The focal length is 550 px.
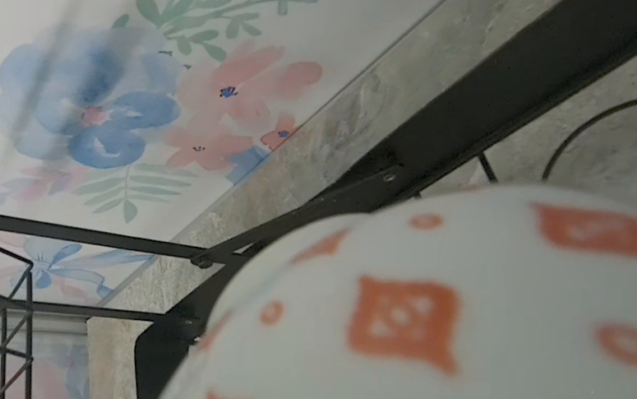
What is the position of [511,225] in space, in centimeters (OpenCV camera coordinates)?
(2.0, 0.3, 7.2)

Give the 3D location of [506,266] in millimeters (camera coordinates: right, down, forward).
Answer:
(18, 6, 67)

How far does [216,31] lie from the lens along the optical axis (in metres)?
0.344

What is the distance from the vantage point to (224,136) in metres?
0.437

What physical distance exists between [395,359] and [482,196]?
0.088 feet

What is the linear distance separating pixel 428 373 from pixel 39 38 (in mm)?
322

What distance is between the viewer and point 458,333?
6.2 centimetres

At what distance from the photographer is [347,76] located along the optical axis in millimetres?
412

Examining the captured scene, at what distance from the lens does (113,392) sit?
0.592 m

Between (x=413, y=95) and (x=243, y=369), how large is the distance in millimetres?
305

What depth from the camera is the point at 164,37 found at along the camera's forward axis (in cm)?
33.5

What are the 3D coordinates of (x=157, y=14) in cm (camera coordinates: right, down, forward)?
(-9.6, -10.5, 31.9)

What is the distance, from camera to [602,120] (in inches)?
10.27

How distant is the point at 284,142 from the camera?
44.8 centimetres

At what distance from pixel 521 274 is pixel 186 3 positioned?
0.966 feet

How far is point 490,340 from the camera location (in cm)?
6.2

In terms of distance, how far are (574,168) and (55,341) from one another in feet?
2.078
